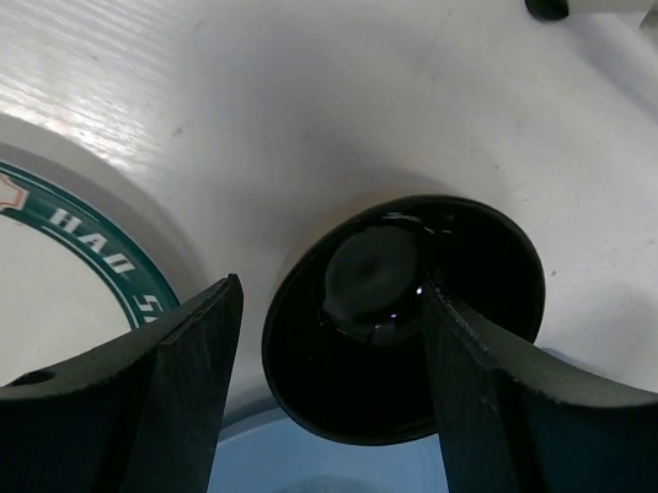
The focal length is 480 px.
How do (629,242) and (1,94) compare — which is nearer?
(1,94)

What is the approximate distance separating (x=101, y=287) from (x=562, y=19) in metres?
0.224

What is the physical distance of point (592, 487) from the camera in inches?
2.04

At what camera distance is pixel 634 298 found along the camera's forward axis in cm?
28.6

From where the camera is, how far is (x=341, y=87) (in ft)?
0.641

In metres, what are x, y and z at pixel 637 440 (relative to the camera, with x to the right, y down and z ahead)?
(0.028, 0.018, 0.043)

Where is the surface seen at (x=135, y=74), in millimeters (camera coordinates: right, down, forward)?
(-71, -64, 178)

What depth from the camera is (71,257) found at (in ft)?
0.636

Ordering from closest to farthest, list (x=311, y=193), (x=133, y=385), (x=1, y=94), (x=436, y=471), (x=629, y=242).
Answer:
(x=133, y=385) → (x=1, y=94) → (x=311, y=193) → (x=629, y=242) → (x=436, y=471)

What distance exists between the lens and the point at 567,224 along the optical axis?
0.251 meters

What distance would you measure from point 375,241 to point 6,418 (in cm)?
17.7

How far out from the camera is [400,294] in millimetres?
234

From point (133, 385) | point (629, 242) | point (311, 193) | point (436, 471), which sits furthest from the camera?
point (436, 471)

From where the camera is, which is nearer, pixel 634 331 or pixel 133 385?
pixel 133 385

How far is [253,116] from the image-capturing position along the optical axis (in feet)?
0.634

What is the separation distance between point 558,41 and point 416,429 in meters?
0.182

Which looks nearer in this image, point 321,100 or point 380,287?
point 321,100

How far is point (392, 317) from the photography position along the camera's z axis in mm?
238

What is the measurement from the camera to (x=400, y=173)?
218mm

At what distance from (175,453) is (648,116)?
0.846 feet

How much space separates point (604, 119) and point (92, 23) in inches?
8.93

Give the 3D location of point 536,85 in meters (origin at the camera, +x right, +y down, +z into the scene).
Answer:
(0.095, -0.074, 0.213)

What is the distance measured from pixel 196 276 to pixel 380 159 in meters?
0.097
